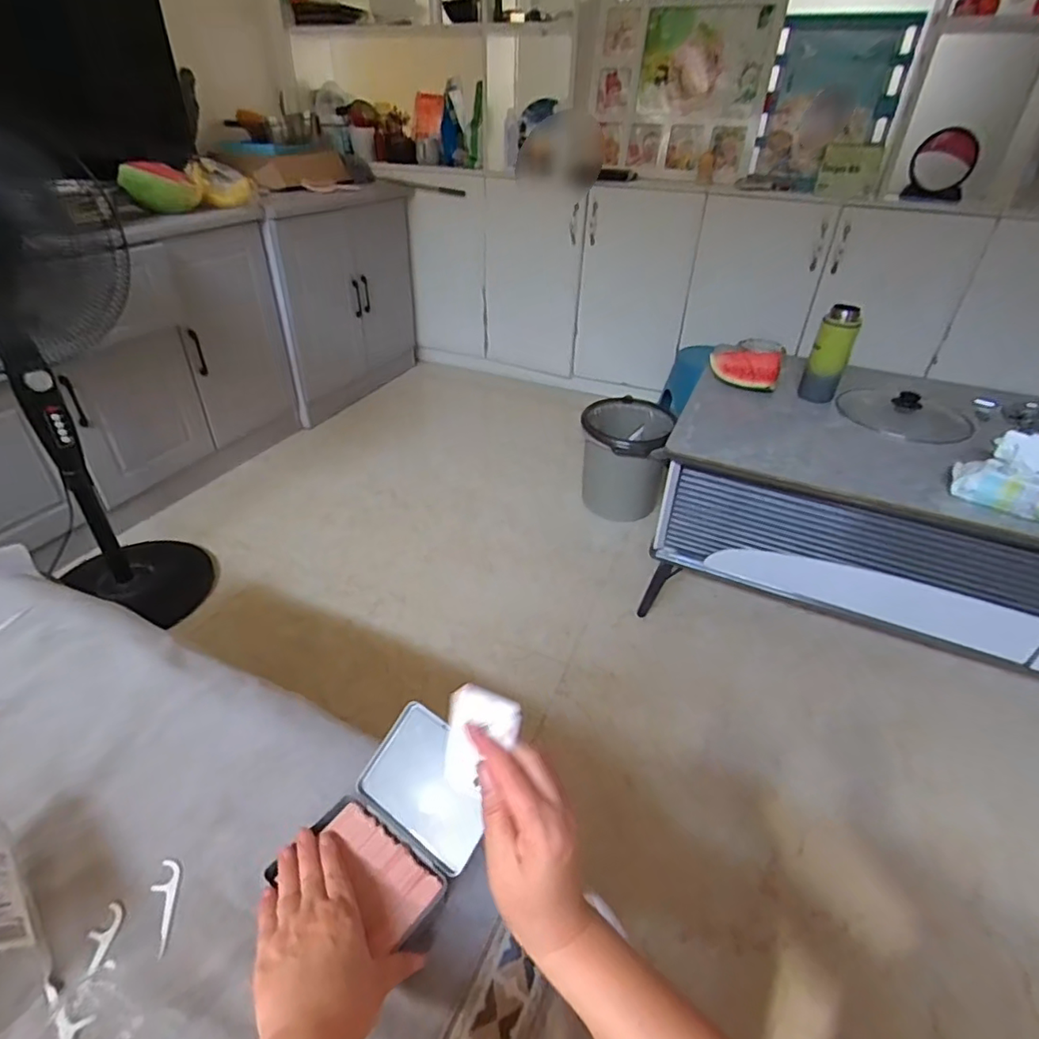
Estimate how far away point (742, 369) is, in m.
1.270
